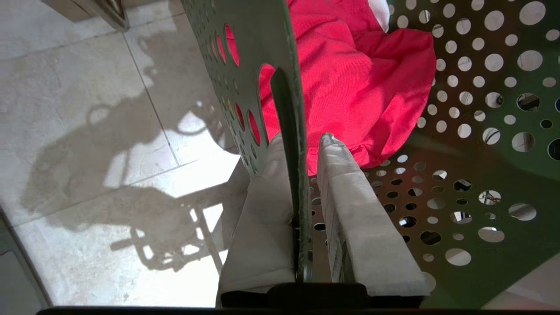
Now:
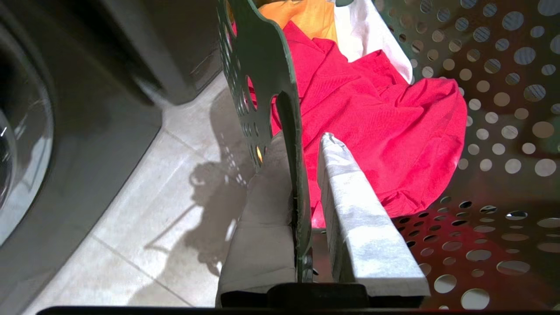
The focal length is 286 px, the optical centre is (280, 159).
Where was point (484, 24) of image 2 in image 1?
out of view
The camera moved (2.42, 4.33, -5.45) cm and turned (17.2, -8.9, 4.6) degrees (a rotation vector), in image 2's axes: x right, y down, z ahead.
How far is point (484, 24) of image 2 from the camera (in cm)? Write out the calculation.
In image 1: out of view, so can't triangulate
Estimated depth ≈ 28.3 cm
